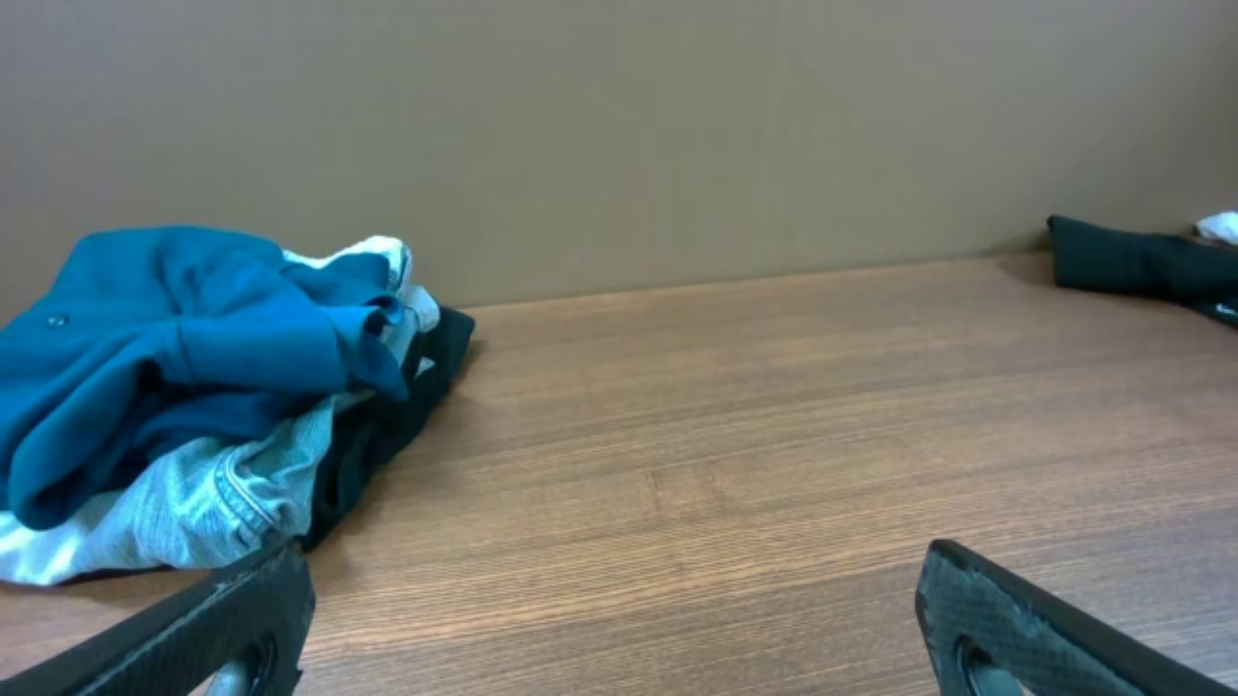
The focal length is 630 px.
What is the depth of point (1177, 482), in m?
0.372
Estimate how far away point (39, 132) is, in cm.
48.0
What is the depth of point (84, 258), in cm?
43.4
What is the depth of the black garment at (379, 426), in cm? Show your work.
Actual size ≈ 4.2 cm
Edge pixels: (356, 406), (403, 447)
Size in pixels = √((403 − 356)² + (447 − 406)²) = 62 px
Depth = focal length × actual size ÷ size in pixels = 630 × 4.2 ÷ 62 = 42.7 cm
